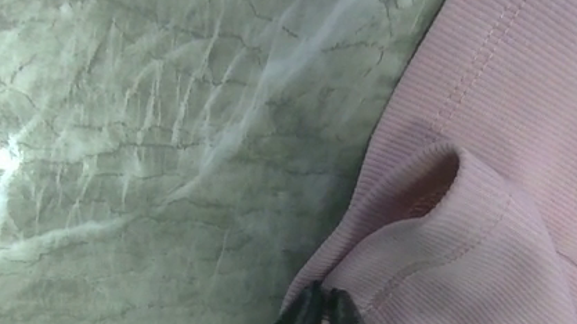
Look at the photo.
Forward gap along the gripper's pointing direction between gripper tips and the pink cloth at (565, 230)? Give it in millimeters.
About 24mm
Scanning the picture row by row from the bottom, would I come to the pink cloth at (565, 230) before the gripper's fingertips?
No
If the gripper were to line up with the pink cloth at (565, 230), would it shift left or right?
Right
